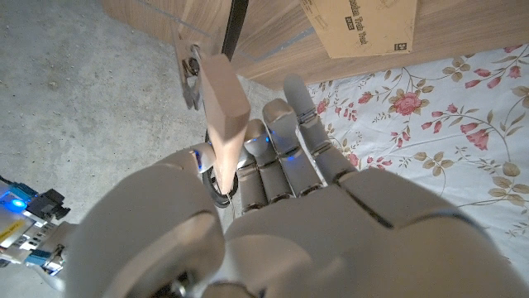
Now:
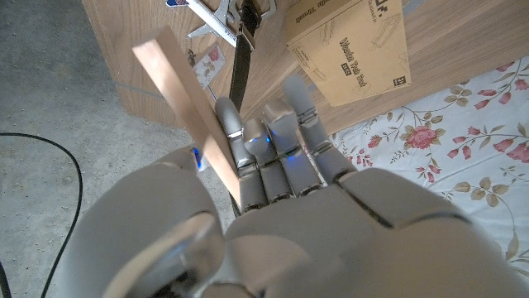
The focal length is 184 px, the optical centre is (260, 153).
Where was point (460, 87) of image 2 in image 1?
[463, 60]
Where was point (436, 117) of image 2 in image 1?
[427, 87]
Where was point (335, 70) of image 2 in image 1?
[339, 22]
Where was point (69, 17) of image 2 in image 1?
out of view
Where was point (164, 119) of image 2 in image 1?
[152, 30]
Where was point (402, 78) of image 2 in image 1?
[404, 44]
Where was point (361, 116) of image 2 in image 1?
[361, 69]
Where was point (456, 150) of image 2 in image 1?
[430, 123]
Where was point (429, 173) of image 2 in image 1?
[400, 139]
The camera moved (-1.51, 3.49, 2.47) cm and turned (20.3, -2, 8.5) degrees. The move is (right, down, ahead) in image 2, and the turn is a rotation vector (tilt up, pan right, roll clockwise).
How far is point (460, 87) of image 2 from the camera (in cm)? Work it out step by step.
Same point in image 1: (463, 60)
Lens distortion: small, but non-square pixels can throw off triangulation
Depth ≈ 42.3 cm
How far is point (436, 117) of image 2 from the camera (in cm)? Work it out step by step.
Same point in image 1: (427, 87)
Lens distortion: small, but non-square pixels can throw off triangulation
Depth ≈ 45.3 cm
